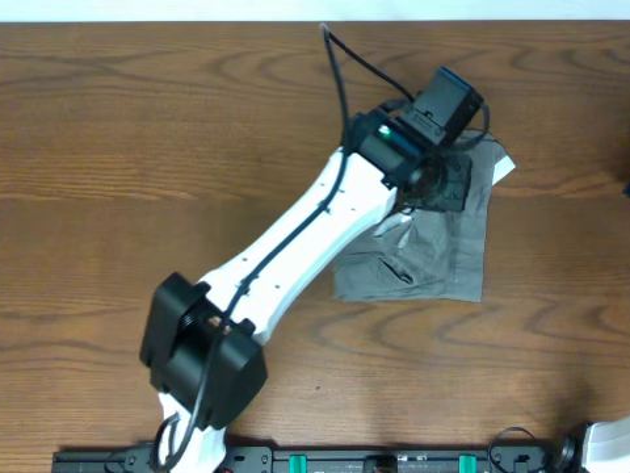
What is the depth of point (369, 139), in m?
0.522
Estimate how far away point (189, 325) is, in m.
0.501
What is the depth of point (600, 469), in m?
0.646
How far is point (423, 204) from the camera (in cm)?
69.5
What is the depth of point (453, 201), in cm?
68.1
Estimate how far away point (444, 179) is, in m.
0.666
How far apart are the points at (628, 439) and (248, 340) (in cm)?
40.5
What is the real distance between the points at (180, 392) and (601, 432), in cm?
46.1
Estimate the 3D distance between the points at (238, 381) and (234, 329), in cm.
3.9
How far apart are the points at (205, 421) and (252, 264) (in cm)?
13.9
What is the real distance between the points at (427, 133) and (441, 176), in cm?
9.2
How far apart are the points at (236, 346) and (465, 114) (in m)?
0.321
